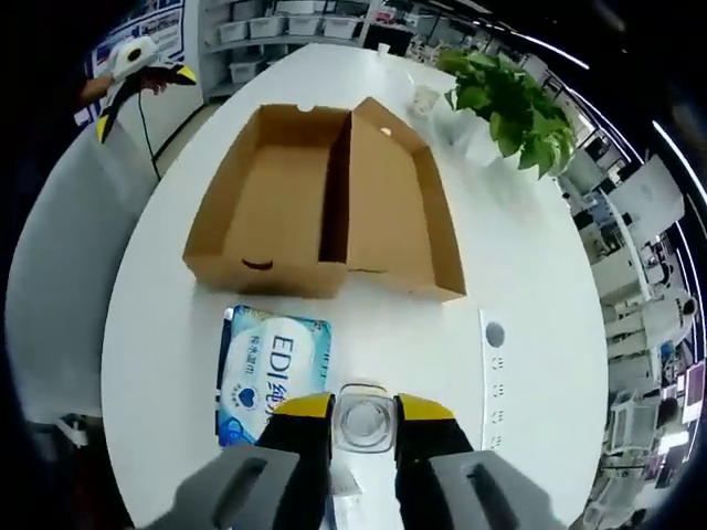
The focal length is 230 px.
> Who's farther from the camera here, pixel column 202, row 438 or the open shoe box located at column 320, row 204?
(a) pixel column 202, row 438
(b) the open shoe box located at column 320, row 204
b
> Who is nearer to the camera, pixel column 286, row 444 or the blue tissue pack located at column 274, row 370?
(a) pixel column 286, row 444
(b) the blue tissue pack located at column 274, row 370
a
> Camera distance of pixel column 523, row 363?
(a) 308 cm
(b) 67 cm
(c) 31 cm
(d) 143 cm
c
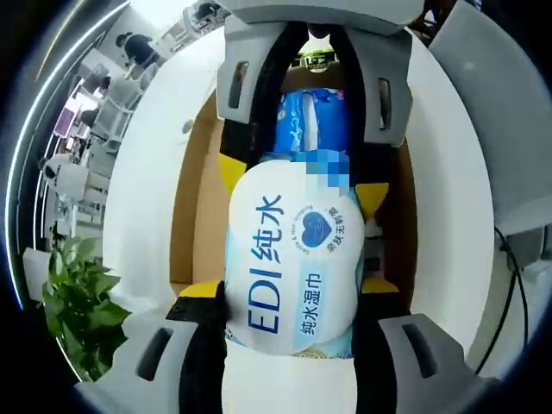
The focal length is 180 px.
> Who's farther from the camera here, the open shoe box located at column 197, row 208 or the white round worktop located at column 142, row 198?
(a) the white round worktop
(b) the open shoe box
a
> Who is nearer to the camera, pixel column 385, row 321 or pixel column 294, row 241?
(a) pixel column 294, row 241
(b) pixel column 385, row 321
b
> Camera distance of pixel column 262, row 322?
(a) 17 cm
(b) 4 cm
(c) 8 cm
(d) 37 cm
c
